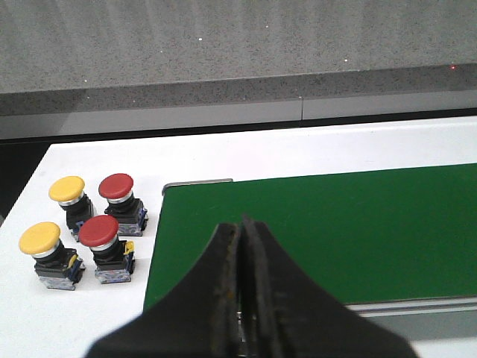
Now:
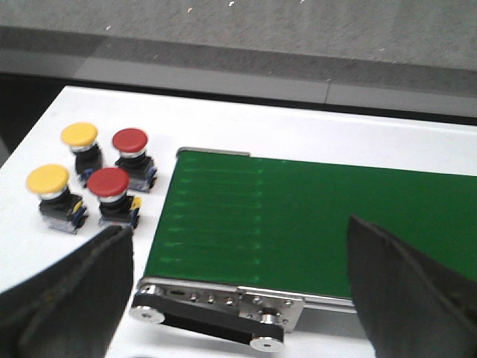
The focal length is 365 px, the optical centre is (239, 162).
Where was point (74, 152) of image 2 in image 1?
[64, 207]
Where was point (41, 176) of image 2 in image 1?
[32, 236]
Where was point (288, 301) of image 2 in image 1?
hidden
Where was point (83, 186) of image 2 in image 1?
[77, 239]
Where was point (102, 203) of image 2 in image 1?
[95, 253]
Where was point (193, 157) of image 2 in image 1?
[178, 192]
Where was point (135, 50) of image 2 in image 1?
[112, 99]
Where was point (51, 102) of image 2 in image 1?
[40, 161]
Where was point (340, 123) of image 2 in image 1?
[320, 136]
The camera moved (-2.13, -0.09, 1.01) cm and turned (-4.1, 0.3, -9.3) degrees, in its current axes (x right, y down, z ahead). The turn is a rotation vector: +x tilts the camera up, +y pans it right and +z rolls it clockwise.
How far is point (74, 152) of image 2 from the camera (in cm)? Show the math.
Same point in image 1: (64, 207)
Lens distortion: small
Without the rotation = (64, 207) rotated by (4.1, -0.3, 9.3) degrees = (59, 152)
Disparity in x = 59 − 74 = -15 px
Pixels from centre = 59 − 239 = -180 px
Depth = (focal length × move right − pixels from centre × move ahead) / disparity = (365 × (-2.13) − (-180) × 1.01) / (-15) = (-777.45 − (-181.8)) / (-15) = -595.65 / (-15) = 39.7 cm
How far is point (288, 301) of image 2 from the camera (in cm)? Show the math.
Same point in image 1: hidden, so can't triangulate
Depth by eye ≈ 28.7 cm
